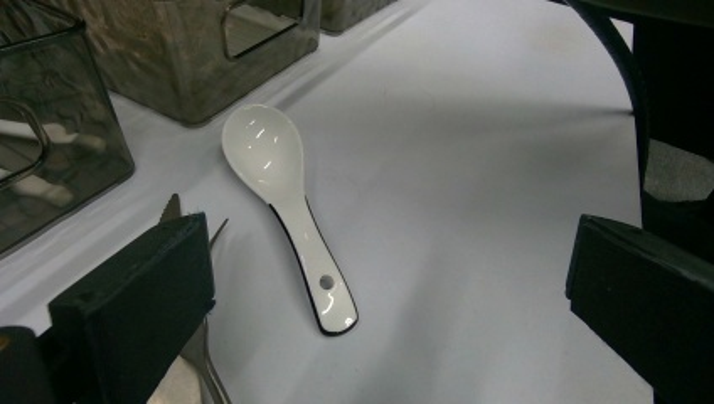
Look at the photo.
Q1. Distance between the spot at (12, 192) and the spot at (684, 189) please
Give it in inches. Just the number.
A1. 66.1

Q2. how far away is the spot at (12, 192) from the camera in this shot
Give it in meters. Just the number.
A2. 0.147

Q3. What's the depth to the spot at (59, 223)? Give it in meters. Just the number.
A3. 0.170

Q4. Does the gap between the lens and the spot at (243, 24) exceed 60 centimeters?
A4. no

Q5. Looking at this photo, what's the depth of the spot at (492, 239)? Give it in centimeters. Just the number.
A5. 19.9

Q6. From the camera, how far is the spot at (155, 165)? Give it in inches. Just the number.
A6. 8.0

